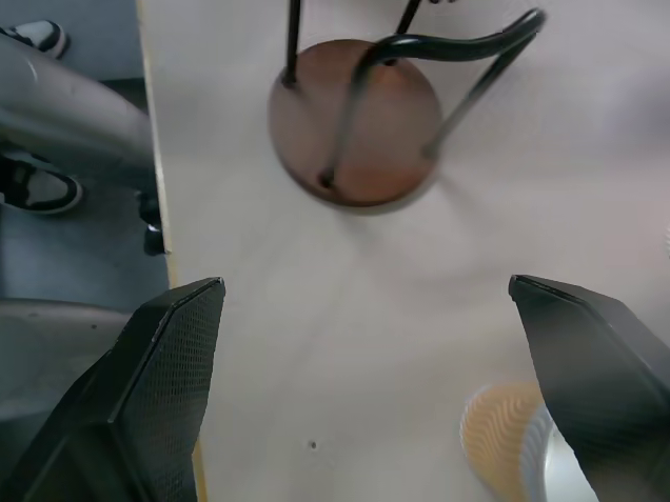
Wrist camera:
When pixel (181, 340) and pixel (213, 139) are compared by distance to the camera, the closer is pixel (181, 340).
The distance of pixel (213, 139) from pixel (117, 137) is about 26 centimetres.
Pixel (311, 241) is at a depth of 24 centimetres.
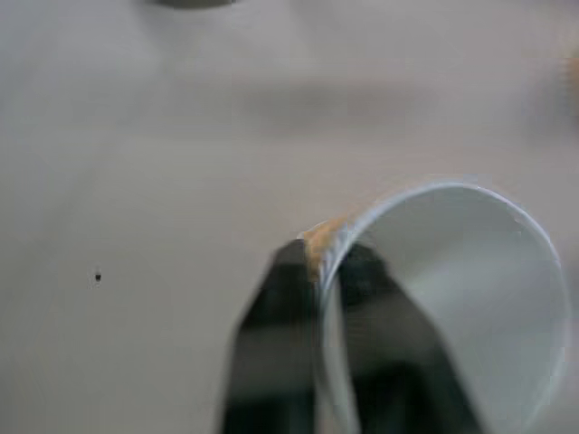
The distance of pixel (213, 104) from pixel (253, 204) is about 5 centimetres.
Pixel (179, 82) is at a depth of 16 centimetres.
